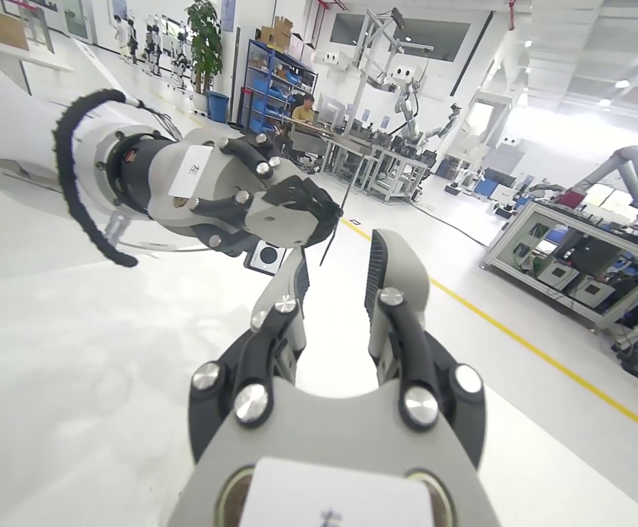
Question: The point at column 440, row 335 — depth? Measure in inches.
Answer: Looks like 60.5 inches.

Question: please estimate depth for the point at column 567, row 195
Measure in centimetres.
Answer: It's 249.0 centimetres away.

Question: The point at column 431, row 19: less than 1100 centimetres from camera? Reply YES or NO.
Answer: YES

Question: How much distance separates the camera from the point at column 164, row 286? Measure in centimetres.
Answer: Around 34.3 centimetres.

